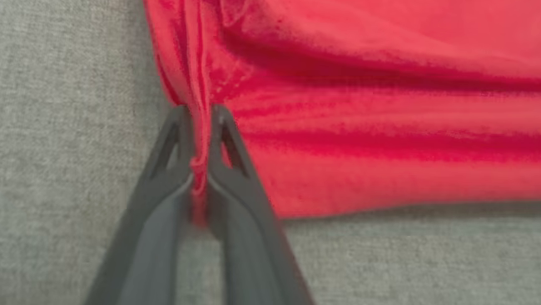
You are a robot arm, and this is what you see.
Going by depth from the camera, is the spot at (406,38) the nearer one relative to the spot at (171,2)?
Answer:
no
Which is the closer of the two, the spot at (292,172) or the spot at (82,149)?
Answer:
the spot at (82,149)
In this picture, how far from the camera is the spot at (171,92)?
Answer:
about 4.5 inches
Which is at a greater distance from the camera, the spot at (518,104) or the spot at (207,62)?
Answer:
the spot at (518,104)
